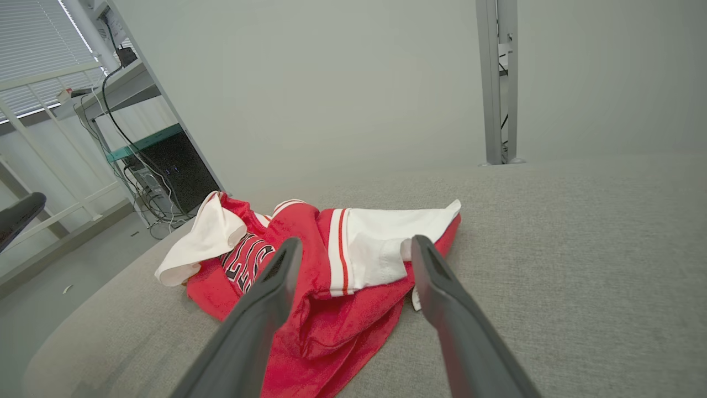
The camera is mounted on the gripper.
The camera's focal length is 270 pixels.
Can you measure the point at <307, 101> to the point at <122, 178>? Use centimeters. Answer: 135.3 cm.
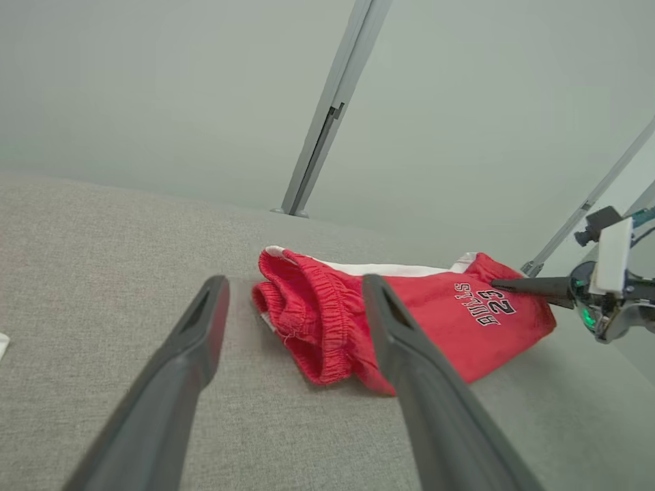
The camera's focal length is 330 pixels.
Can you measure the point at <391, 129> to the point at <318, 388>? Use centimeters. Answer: 67.2 cm.
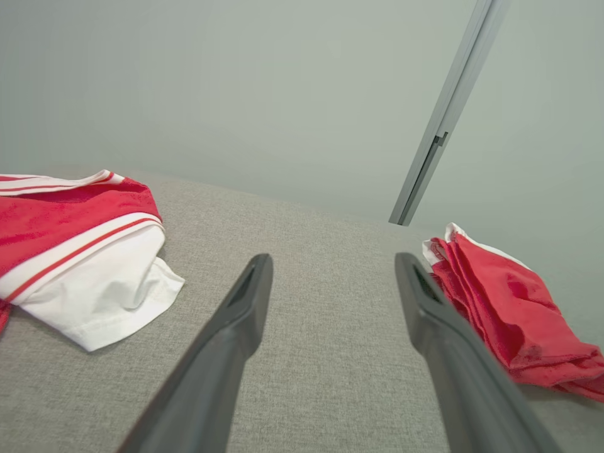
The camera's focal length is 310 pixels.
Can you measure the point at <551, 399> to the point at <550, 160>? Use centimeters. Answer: 72.3 cm.
